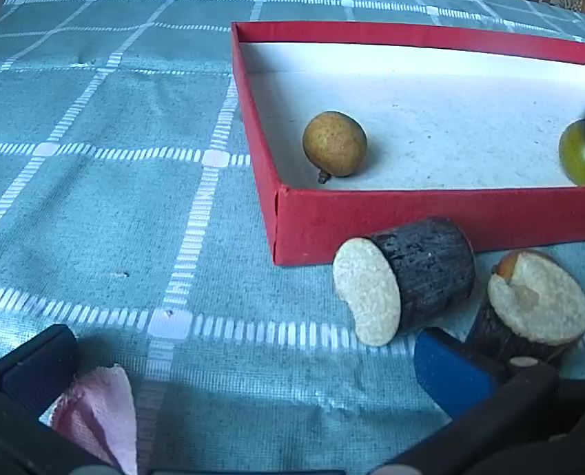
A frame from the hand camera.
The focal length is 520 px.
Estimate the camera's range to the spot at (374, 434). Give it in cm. About 13.3 centimeters.
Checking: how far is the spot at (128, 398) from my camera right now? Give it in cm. Close to 12.3 centimeters.
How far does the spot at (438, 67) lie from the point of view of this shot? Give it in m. It's about 0.327 meters away.
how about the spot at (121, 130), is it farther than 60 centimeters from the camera no
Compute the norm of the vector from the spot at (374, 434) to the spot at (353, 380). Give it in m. Somewhere around 0.019 meters.
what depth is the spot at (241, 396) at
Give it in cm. Approximately 14.1 centimeters.
